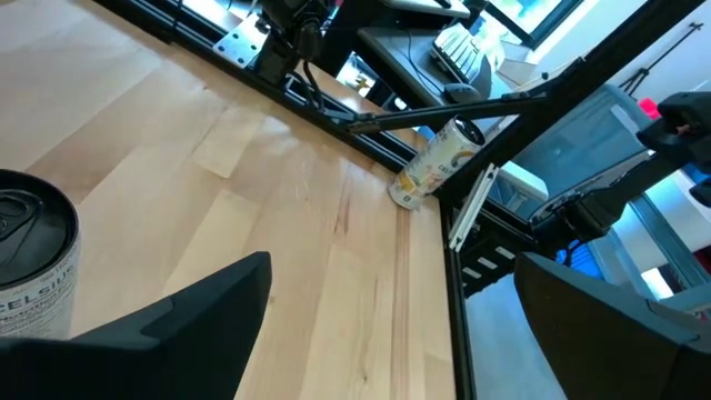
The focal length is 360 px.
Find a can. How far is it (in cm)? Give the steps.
Position in the image: (458, 142)
Endpoints: (398, 203), (474, 124)
Span in pixels = √((474 - 398)² + (203 - 124)²) = 110 px
Real span ≈ 15.8 cm
Depth = focal length × real span / span in pixels = 360 × 15.8 / 110 = 51.7 cm
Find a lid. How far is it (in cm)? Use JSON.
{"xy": [38, 216], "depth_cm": 14.4}
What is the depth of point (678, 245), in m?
2.15
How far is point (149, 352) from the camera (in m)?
0.06
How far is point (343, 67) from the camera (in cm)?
83.6
